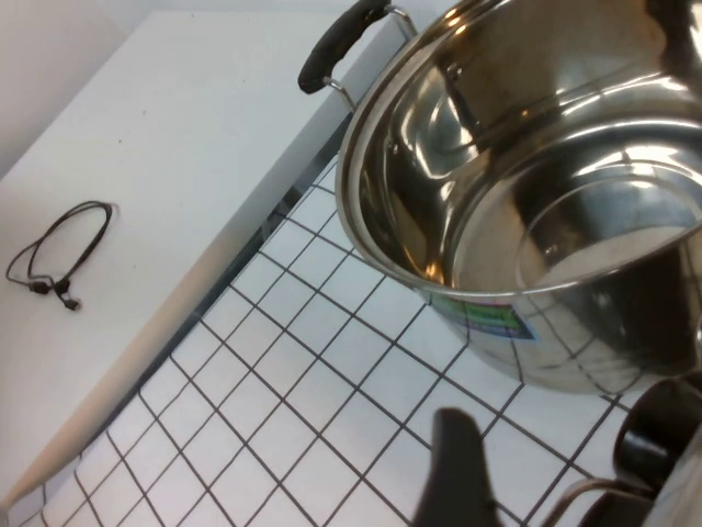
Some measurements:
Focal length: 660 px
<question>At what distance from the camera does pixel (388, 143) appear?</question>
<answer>About 41.2 cm.</answer>
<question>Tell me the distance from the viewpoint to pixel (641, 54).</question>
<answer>It's about 41.1 cm away.</answer>
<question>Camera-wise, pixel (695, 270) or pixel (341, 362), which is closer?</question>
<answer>Pixel (695, 270), by the look of it.</answer>
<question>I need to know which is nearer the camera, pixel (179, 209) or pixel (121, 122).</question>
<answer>I'd say pixel (179, 209).</answer>
